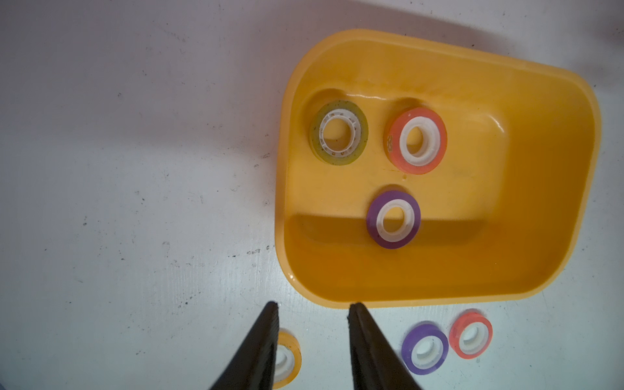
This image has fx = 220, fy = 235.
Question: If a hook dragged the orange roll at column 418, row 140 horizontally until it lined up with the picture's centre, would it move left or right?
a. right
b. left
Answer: b

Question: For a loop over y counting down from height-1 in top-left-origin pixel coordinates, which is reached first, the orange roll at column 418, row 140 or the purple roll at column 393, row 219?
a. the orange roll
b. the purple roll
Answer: b

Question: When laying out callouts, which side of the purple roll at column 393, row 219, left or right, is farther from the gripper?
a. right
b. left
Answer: a

